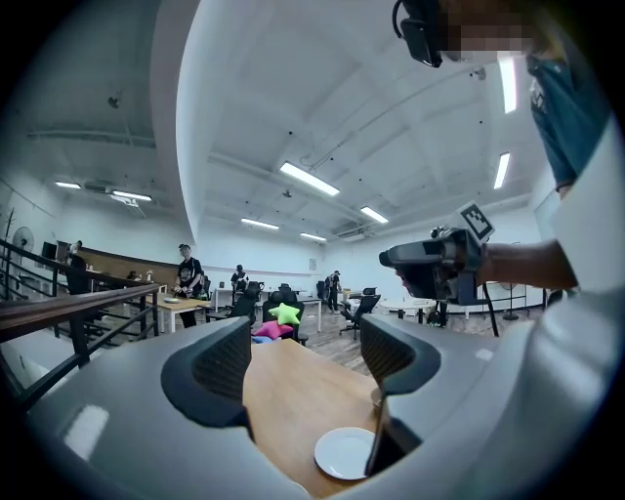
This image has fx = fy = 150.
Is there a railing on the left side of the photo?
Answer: Yes, a railing runs along the left side.
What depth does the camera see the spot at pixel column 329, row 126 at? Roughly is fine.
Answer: around 2.2 m
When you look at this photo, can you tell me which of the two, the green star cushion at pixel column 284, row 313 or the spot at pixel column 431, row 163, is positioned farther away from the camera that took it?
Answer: the spot at pixel column 431, row 163
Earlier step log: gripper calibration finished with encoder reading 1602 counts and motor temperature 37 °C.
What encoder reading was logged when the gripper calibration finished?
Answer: 1602 counts
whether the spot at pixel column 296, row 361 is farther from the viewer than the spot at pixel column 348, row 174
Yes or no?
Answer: no
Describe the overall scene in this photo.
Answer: A wide fisheye view shows a large, bright room with white walls, a high ceiling and several people standing near tables. In the foreground, gripper jaws with dark ridged pads are above a wooden table holding a white plate. A person on the right is holding another dark handheld device with a black-and-white marker on it.
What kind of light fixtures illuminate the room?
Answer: Long, bright white ceiling lights
